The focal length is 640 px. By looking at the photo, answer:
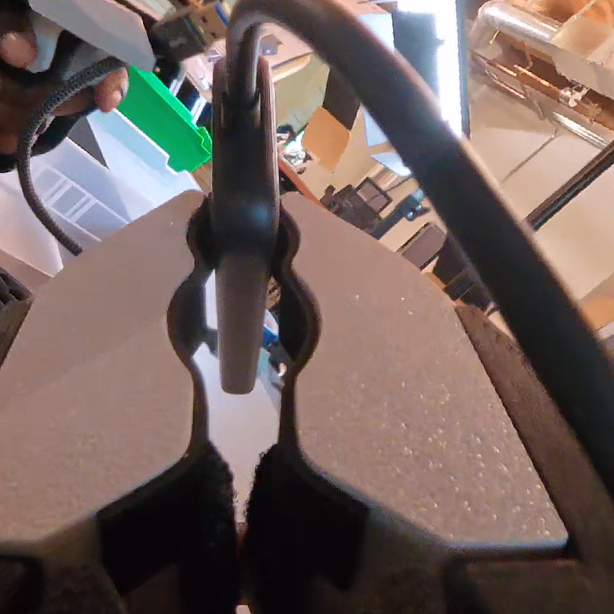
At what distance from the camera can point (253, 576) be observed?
0.38m

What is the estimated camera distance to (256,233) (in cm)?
11.4

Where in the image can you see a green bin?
(159, 120)

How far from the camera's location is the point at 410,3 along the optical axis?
914 mm

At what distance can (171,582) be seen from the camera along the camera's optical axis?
0.857ft

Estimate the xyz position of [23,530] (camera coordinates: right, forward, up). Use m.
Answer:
(-0.029, 0.065, -0.022)

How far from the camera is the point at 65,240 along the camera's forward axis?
0.43 m

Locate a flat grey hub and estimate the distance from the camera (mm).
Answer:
(237, 310), 131 mm

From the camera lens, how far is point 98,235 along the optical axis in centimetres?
47.2

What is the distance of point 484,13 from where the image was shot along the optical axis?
4736 millimetres

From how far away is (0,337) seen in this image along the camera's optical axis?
0.09 meters

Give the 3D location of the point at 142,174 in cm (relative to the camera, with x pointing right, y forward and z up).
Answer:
(-18.8, 68.6, 15.3)
